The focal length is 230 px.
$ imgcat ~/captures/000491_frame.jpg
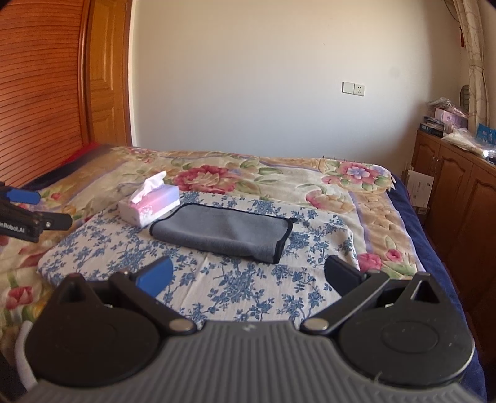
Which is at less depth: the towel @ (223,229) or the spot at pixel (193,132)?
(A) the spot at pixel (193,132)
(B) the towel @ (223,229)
(B) the towel @ (223,229)
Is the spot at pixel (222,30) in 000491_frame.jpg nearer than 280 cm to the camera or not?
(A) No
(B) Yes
(B) Yes
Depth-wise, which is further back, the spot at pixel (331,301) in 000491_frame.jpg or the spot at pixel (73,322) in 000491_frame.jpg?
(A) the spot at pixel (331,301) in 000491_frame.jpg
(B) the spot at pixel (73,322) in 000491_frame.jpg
(A) the spot at pixel (331,301) in 000491_frame.jpg
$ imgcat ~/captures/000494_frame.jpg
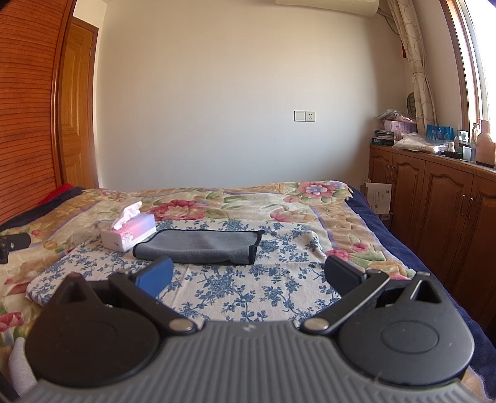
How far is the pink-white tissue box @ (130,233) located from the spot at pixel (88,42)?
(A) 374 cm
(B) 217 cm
(B) 217 cm
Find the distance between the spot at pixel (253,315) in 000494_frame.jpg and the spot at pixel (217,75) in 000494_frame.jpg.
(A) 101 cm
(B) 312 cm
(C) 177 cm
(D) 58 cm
(C) 177 cm
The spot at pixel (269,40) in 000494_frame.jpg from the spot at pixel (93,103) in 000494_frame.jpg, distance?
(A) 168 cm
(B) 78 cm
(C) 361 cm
(A) 168 cm
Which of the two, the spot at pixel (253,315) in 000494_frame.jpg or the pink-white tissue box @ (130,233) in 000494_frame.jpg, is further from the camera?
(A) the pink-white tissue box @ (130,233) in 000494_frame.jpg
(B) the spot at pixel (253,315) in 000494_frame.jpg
(A) the pink-white tissue box @ (130,233) in 000494_frame.jpg
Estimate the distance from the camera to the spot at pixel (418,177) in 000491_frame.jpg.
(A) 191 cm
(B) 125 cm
(B) 125 cm
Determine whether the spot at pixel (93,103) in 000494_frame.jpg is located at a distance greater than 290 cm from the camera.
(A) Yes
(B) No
(B) No
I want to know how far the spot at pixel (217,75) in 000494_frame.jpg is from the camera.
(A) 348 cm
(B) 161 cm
(B) 161 cm
